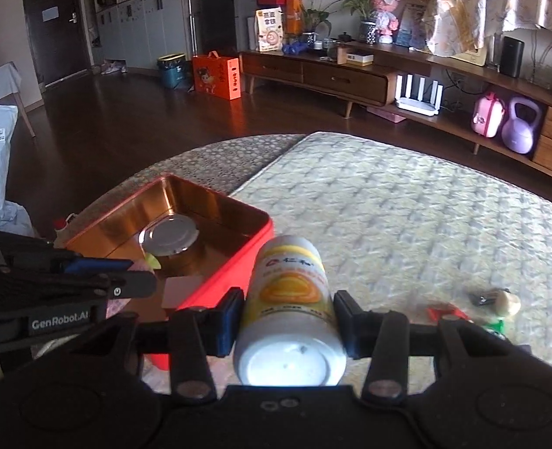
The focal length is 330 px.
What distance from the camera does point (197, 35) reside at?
7.846 feet

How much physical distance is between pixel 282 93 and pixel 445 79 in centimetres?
119.4

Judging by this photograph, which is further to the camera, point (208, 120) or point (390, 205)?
point (208, 120)

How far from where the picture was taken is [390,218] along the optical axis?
421mm

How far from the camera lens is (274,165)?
53.6cm

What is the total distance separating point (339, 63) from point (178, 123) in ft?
3.589

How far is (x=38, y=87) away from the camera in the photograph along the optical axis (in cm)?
298.2

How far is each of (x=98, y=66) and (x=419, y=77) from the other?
4.589 meters

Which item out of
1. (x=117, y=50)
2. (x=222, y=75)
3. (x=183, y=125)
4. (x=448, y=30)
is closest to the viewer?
(x=448, y=30)

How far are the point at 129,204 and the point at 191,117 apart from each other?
186.3 centimetres

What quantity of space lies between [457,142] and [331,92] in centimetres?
80.6

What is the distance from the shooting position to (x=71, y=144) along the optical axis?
2.021 m

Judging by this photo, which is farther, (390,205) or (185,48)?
(185,48)

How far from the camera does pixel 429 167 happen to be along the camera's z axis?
1.688 feet

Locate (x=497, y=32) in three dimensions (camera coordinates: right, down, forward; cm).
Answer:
(108.4, -95.2, 112.3)

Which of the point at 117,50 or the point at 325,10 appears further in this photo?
the point at 117,50

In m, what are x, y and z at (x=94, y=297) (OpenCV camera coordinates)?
(-0.091, 0.037, 0.141)

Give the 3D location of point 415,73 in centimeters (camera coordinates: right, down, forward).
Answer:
(76.4, -83.5, 154.5)

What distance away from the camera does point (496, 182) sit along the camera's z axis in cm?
48.0

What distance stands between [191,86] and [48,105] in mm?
2162

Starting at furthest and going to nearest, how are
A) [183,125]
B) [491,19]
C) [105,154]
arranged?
[183,125] > [105,154] > [491,19]

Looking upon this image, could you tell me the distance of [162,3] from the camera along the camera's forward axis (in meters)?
2.442

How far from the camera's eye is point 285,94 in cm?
227.1
